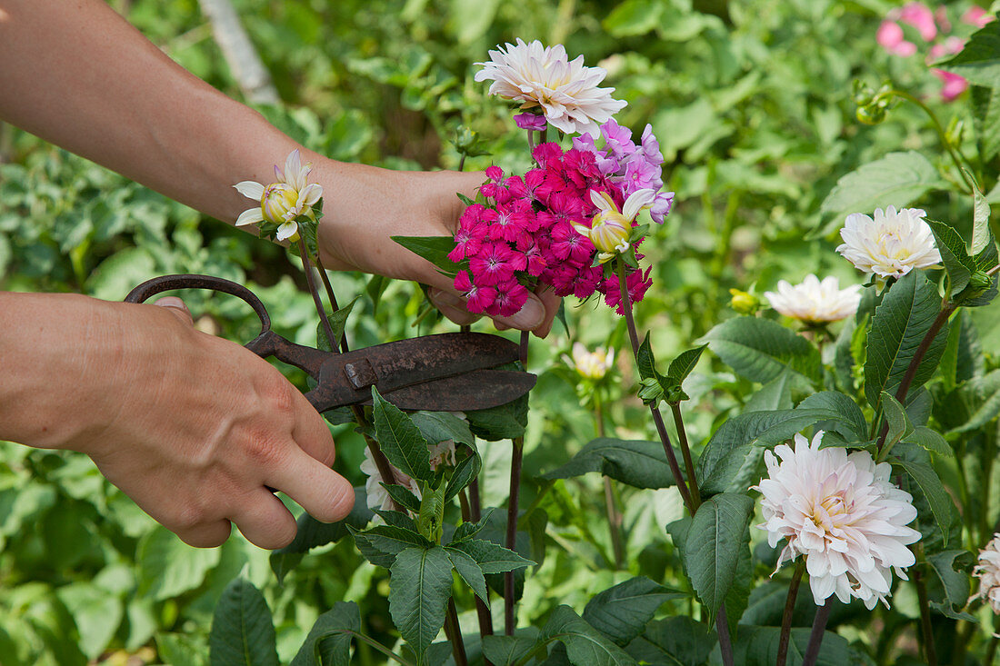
I'd like to know the width of the metal scissor blade @ <406, 365>.
A: 2.5 centimetres
B: 1.4 centimetres
Answer: A
Before I do anything, I need to know how wide the pink dianthus cluster @ <538, 235> is.
A: 10.0 centimetres
B: 48.1 centimetres
C: 22.0 centimetres
D: 4.6 centimetres
Answer: A
What's the biggest dimension of the metal scissor blade @ <406, 365>?
A: 24.5 centimetres
B: 11.9 centimetres
Answer: B
I want to know how far the metal scissor blade @ <406, 365> is from the camera.
A: 190.9 centimetres
B: 108.2 centimetres
C: 34.8 centimetres
D: 61.4 centimetres
Answer: D
